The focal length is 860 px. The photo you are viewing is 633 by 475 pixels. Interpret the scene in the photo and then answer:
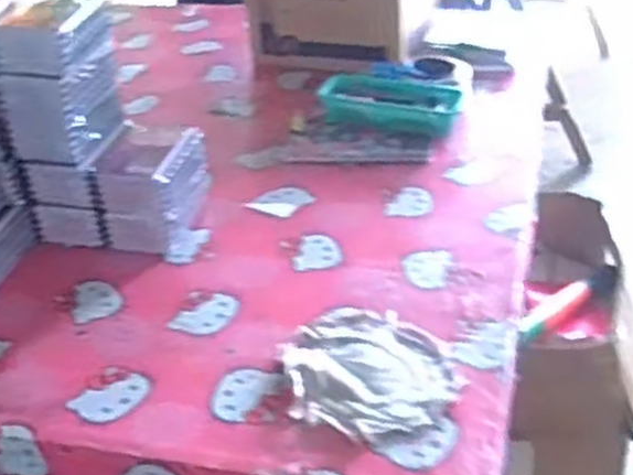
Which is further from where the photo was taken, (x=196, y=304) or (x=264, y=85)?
(x=264, y=85)

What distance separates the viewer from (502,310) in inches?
39.23

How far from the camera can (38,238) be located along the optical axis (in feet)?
3.92

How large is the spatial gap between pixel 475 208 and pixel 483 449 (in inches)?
17.76

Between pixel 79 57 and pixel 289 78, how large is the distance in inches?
26.55

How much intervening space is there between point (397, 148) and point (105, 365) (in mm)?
612

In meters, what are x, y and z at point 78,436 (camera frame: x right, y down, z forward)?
(-0.241, 0.203, 0.875)

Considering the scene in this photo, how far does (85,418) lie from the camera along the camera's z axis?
89.4 cm

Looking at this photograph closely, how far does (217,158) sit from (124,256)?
270mm

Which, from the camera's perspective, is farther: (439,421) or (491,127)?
(491,127)

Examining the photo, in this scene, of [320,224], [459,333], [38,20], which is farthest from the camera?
[320,224]

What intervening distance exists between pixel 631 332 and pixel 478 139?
51.9 centimetres

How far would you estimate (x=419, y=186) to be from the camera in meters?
1.27

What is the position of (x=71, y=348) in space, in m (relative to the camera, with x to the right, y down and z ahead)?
(-0.285, 0.130, 1.001)

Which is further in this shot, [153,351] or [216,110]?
[216,110]

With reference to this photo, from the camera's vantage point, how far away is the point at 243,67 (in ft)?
5.75

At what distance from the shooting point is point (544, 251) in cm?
206.4

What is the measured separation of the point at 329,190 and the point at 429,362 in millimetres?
423

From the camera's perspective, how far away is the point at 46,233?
1.18 metres

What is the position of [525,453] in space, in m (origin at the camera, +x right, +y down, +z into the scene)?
(0.417, 0.431, 1.689)

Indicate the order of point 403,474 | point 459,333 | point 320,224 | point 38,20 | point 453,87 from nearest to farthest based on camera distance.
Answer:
point 403,474 → point 459,333 → point 38,20 → point 320,224 → point 453,87

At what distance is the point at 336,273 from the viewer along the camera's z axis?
3.586ft

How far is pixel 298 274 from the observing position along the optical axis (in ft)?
3.61
